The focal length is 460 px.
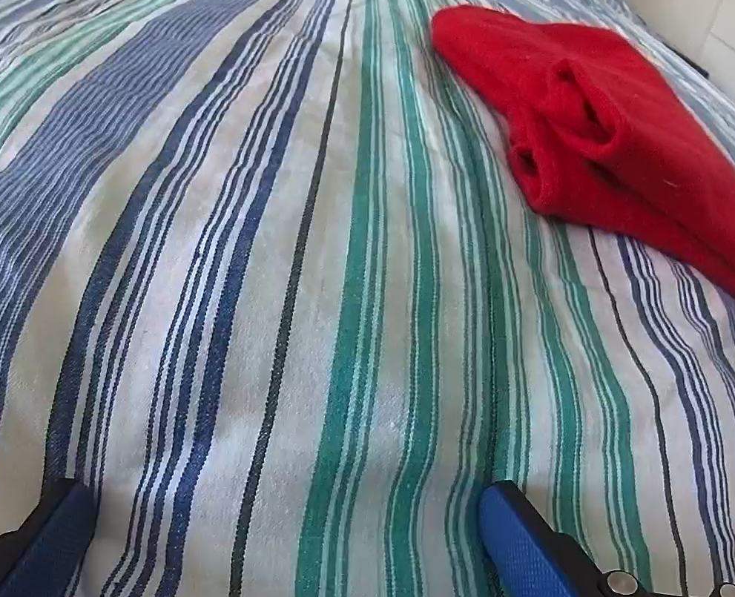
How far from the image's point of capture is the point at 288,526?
80 millimetres

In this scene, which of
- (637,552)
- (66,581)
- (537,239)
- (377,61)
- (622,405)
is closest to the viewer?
(66,581)

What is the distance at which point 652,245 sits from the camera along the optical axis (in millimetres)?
180

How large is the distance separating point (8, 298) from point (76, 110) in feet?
0.358

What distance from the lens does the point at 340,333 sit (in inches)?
4.41

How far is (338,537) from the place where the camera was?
0.081 m

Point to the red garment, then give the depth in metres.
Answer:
(595,113), 0.159 metres

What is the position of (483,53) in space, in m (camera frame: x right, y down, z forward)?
(0.068, -0.133, 0.219)

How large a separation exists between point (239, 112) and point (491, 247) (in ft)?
0.363

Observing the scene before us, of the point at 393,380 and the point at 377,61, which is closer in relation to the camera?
the point at 393,380

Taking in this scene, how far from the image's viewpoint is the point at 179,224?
0.125 m

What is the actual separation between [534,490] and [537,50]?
0.220m

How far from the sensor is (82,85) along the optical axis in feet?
0.574

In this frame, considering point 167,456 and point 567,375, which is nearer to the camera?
point 167,456

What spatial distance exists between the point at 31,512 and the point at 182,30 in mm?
277

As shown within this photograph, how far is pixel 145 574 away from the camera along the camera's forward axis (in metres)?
0.067

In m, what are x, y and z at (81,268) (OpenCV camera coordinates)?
(-0.077, -0.010, 0.108)

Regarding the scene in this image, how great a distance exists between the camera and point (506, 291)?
136mm
